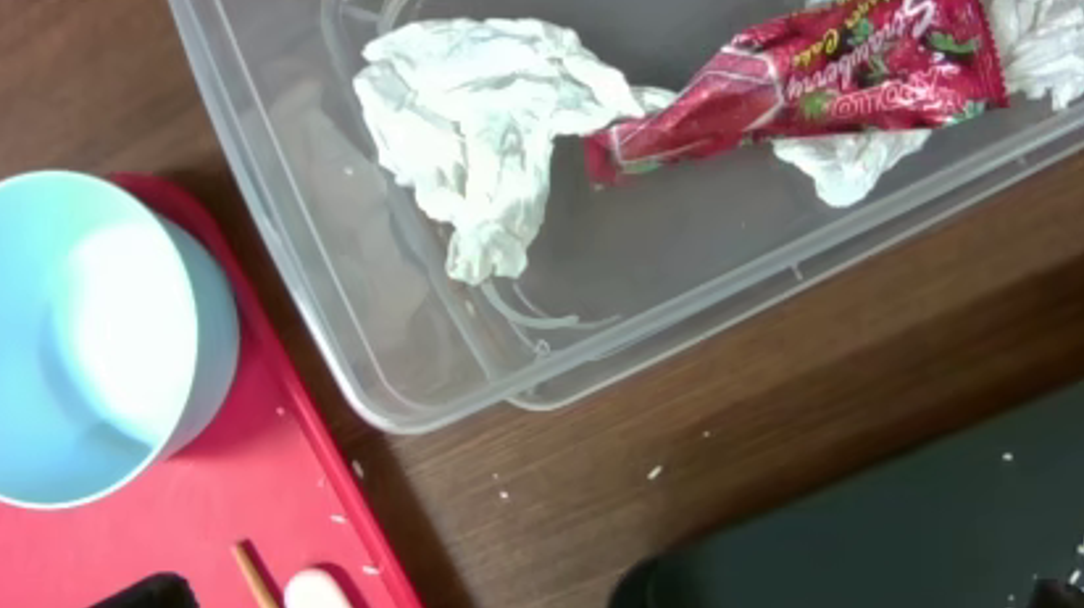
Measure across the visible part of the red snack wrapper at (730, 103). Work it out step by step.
Actual size: about 13.2 cm
Edge pixels: (587, 150), (985, 22)
Size in the image = sqrt((985 - 587)^2 + (150 - 22)^2) = 418 px
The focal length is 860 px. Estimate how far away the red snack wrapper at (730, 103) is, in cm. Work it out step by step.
Distance from the camera = focal length * actual size / size in the image = 860 * 13.2 / 418 = 27.2 cm
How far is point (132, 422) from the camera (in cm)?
34.2
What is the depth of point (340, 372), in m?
0.221
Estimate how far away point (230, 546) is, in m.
0.334
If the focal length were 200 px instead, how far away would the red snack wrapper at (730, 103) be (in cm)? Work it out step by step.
Distance from the camera = focal length * actual size / size in the image = 200 * 13.2 / 418 = 6.3 cm
